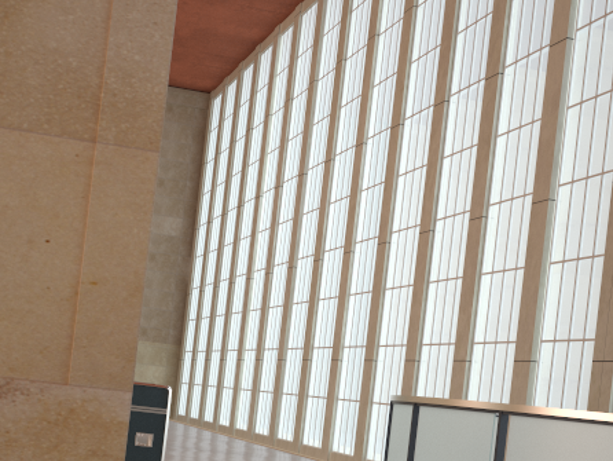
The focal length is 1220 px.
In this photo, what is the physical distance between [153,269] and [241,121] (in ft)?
35.3

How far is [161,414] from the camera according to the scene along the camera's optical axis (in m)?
16.5

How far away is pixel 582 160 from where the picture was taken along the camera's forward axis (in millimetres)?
25984

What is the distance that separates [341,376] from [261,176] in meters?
15.7

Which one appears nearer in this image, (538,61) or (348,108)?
(538,61)

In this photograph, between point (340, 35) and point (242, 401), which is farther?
point (242, 401)

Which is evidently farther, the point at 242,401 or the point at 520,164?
the point at 242,401

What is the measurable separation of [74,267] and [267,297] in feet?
126

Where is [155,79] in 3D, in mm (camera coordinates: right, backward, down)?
(-1293, -10603, -1283)

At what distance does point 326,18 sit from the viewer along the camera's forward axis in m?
46.8

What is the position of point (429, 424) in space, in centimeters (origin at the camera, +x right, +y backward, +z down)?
(156, -1534, 245)

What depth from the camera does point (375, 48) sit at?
40.2m

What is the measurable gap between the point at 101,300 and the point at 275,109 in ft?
140

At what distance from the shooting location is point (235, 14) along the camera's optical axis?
173 feet

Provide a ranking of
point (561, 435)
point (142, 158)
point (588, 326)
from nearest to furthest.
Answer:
1. point (142, 158)
2. point (561, 435)
3. point (588, 326)

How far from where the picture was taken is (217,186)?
61862mm

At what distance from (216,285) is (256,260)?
681cm

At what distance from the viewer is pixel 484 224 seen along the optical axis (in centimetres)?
2993

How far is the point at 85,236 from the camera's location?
10293mm

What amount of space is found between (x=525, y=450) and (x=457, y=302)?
17.8 m

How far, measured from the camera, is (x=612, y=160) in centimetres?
2480

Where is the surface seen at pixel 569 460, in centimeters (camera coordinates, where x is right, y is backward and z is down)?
(274, -1261, 238)

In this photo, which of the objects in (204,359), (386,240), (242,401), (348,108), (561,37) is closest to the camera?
(561,37)
